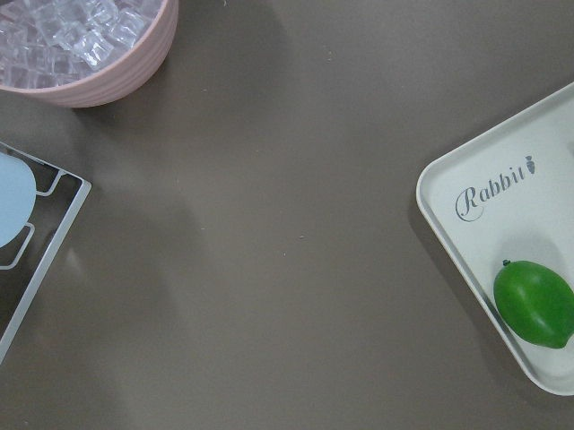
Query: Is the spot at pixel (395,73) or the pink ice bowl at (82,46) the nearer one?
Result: The pink ice bowl at (82,46)
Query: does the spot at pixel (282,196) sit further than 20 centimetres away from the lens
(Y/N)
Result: Y
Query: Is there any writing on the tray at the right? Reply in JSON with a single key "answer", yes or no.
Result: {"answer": "yes"}
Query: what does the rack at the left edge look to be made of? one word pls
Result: Metal
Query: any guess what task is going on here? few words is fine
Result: Possibly drink prep, but unclear
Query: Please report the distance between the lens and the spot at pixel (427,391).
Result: 34.7 centimetres
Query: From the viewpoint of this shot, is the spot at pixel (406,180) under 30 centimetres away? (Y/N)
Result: N
